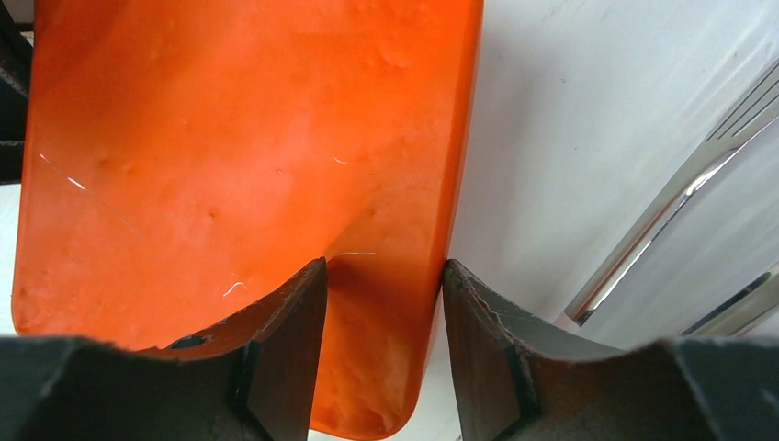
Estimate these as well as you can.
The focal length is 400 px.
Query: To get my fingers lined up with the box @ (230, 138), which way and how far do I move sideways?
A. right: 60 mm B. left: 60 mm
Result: B
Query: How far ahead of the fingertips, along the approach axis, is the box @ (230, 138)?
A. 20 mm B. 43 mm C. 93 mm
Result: B
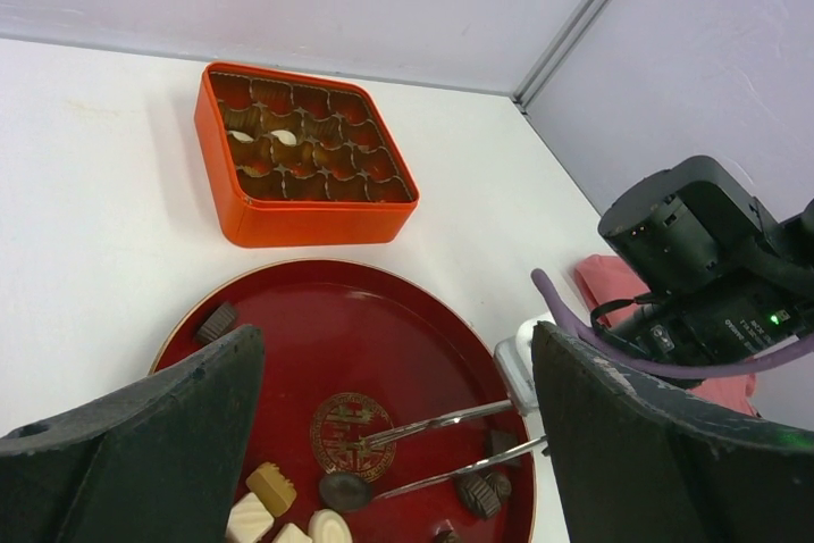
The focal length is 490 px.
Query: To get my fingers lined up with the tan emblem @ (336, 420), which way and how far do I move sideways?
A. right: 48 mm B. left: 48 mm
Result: B
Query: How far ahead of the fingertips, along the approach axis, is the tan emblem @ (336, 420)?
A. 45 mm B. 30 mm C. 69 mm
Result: C
